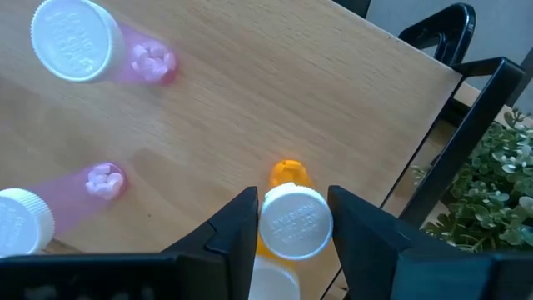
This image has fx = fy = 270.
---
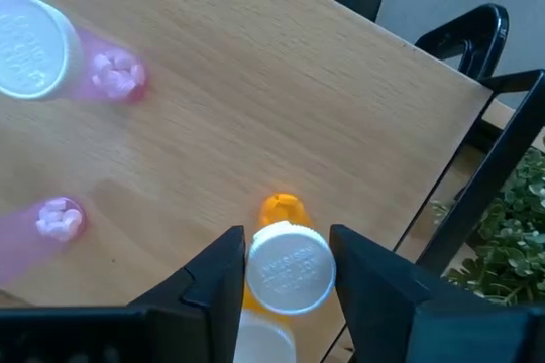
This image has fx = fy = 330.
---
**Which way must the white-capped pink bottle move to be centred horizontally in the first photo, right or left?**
right

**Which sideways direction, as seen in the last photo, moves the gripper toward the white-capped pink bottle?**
left

